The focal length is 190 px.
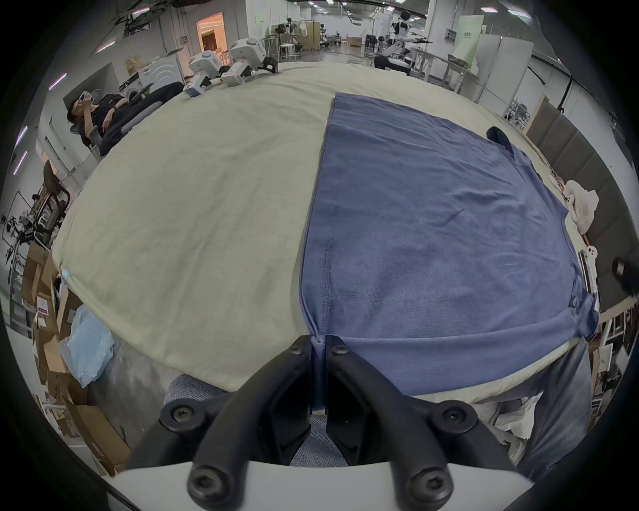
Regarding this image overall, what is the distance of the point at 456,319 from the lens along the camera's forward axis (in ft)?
0.443

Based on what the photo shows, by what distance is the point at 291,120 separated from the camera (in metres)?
0.245

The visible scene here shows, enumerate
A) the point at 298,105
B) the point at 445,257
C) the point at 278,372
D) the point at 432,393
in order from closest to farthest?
1. the point at 278,372
2. the point at 432,393
3. the point at 445,257
4. the point at 298,105

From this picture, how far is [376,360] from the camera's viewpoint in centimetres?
12.3

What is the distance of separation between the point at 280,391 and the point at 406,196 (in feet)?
0.665

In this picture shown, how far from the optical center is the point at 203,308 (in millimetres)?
128

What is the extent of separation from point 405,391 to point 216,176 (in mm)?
283

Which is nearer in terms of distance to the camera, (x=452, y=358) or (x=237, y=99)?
(x=452, y=358)

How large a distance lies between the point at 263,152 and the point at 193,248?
14.2 cm

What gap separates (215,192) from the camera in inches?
6.88

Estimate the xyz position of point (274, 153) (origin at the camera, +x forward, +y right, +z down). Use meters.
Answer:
(0.202, -0.055, -0.123)

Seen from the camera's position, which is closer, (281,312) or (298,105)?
(281,312)

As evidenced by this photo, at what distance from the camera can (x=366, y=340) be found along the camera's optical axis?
5.02 inches

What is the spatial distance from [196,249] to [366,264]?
0.150 meters

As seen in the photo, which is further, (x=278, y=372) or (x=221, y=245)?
(x=221, y=245)

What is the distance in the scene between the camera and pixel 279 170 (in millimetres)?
188

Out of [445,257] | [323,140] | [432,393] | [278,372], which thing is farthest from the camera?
[323,140]

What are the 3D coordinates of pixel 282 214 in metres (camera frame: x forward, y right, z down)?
(0.164, -0.034, -0.038)

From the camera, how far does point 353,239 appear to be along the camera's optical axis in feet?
0.517

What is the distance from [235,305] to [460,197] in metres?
0.274

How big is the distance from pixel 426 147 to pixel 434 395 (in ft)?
1.026

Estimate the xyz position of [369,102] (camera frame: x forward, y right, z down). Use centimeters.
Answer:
(28.9, 10.1, -31.1)

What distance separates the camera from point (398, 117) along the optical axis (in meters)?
0.270
